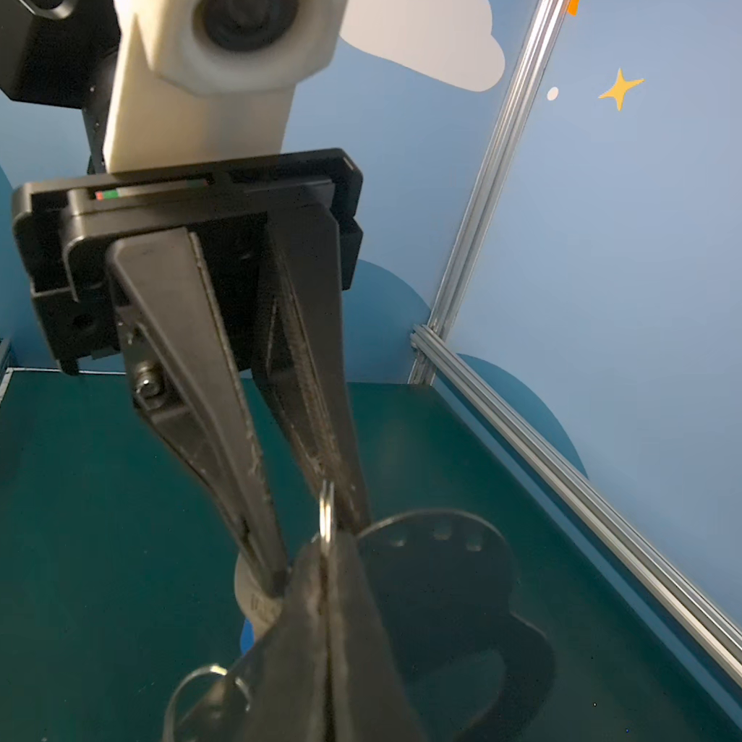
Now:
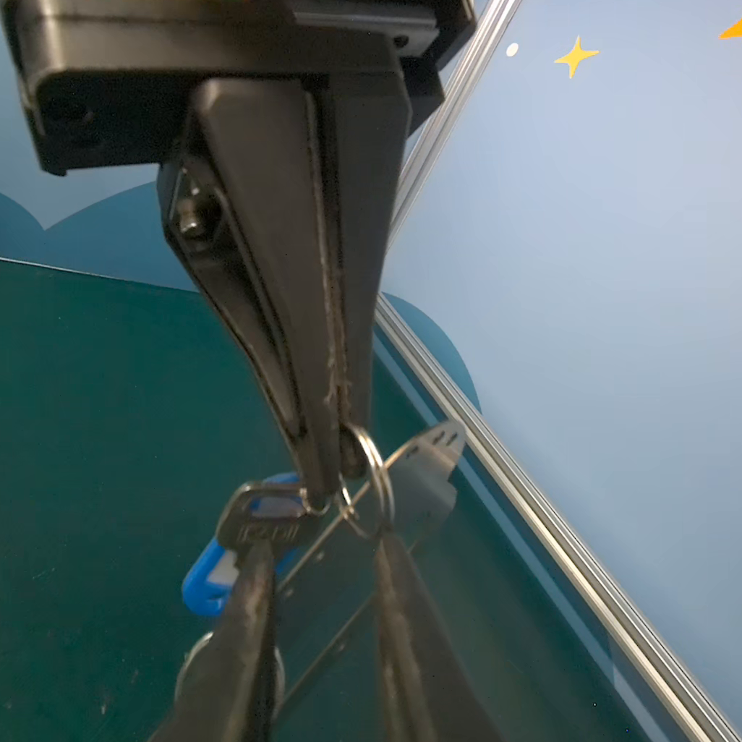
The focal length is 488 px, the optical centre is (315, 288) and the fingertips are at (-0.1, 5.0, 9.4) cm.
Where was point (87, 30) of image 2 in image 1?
[103, 217]
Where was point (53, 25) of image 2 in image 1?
[79, 218]
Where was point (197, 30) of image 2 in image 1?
[174, 204]
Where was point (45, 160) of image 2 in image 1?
[56, 349]
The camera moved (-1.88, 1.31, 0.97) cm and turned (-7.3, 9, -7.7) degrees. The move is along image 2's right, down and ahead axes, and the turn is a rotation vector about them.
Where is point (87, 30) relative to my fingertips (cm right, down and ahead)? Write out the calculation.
Same point in image 1: (103, 217)
Lens distortion: small, but non-square pixels can throw off triangulation
Estimated depth: about 8.2 cm
Right of the camera: about -3.8 cm
Down from the camera: about -4.1 cm
From the fingertips = (right, down, depth) - fingertips = (-3.8, -4.1, 8.2) - (-0.1, 5.0, 9.4) = (-3.7, -9.1, -1.2) cm
Between the fingers? no
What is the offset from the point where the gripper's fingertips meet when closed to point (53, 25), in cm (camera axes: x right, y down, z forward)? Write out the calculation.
Same point in image 1: (79, 218)
Lens distortion: small, but non-square pixels can throw off triangulation
Estimated depth: about 8.0 cm
Right of the camera: about -4.3 cm
Down from the camera: about -4.0 cm
From the fingertips = (right, down, depth) - fingertips = (-4.3, -4.0, 8.0) - (-0.1, 5.0, 9.4) = (-4.2, -9.0, -1.4) cm
Between the fingers? no
